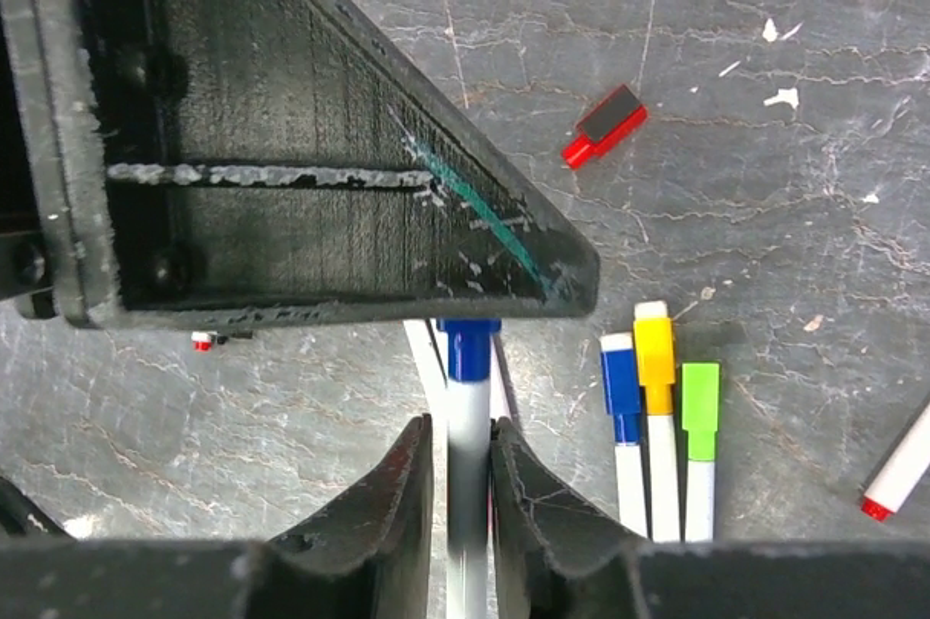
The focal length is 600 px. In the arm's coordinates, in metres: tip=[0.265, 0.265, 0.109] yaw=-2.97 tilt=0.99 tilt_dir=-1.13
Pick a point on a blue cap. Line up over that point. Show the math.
Blue cap: at (618, 366)
Where the gripper would land: (554, 422)
Error right in the picture ≈ 0.027 m
Error up in the picture ≈ 0.022 m
Picture right, in the arm's axes = (cos(yaw), sin(yaw)) = (cos(-2.97), sin(-2.97)) = (-0.985, -0.171)
Picture up, in the arm's axes = (-sin(yaw), cos(yaw)) = (0.171, -0.985)
Move = error right · picture right + error up · picture up = 0.027 · (-0.985, -0.171) + 0.022 · (0.171, -0.985) = (-0.023, -0.026) m
Goal = tip + move = (0.265, 0.265) + (-0.023, -0.026) = (0.242, 0.239) m
Length of the move = √((-0.023)² + (-0.026)²) = 0.035 m
Already lined up (within 0.02 m)? 0.035 ≥ 0.02, so no
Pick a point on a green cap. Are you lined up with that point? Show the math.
Green cap: at (701, 375)
Where the gripper would land: (554, 422)
Error right in the picture ≈ 0.056 m
Error up in the picture ≈ 0.018 m
Picture right, in the arm's axes = (cos(yaw), sin(yaw)) = (cos(-2.97), sin(-2.97)) = (-0.985, -0.171)
Picture up, in the arm's axes = (-sin(yaw), cos(yaw)) = (0.171, -0.985)
Move = error right · picture right + error up · picture up = 0.056 · (-0.985, -0.171) + 0.018 · (0.171, -0.985) = (-0.052, -0.027) m
Goal = tip + move = (0.265, 0.265) + (-0.052, -0.027) = (0.213, 0.238) m
Length of the move = √((-0.052)² + (-0.027)²) = 0.059 m
Lined up (within 0.02 m)? 0.059 ≥ 0.02, so no
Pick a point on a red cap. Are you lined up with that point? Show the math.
Red cap: at (871, 508)
Where the gripper would land: (554, 422)
Error right in the picture ≈ 0.107 m
Error up in the picture ≈ -0.027 m
Picture right, in the arm's axes = (cos(yaw), sin(yaw)) = (cos(-2.97), sin(-2.97)) = (-0.985, -0.171)
Picture up, in the arm's axes = (-sin(yaw), cos(yaw)) = (0.171, -0.985)
Move = error right · picture right + error up · picture up = 0.107 · (-0.985, -0.171) + (-0.027) · (0.171, -0.985) = (-0.110, 0.008) m
Goal = tip + move = (0.265, 0.265) + (-0.110, 0.008) = (0.155, 0.273) m
Length of the move = √((-0.110)² + 0.008²) = 0.110 m
Lined up (within 0.02 m)? 0.110 ≥ 0.02, so no
